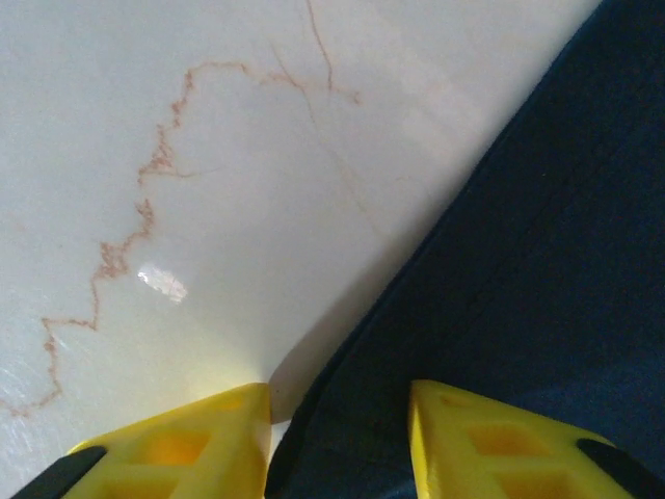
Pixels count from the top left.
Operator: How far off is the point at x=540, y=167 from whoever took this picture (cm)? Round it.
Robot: 8
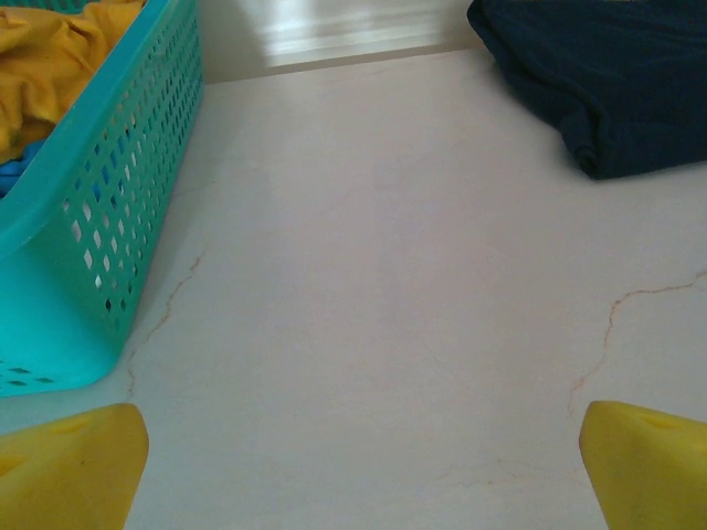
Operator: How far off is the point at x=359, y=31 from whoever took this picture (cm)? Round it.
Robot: 40
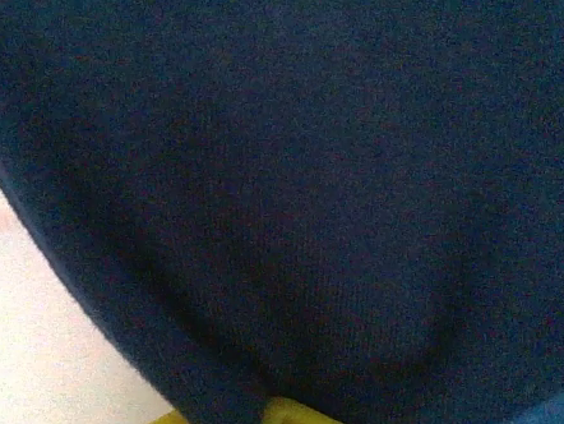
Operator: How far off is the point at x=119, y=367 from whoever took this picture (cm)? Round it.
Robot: 9
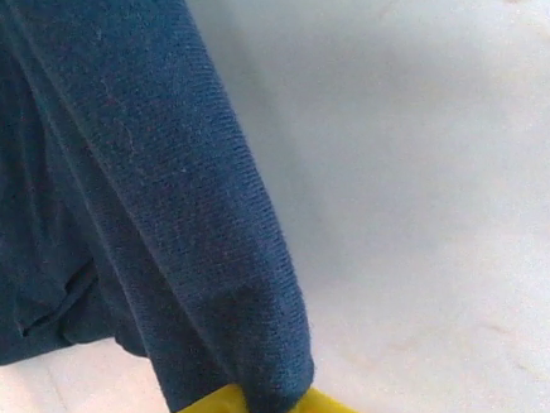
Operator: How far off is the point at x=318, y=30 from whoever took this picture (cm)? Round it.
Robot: 18
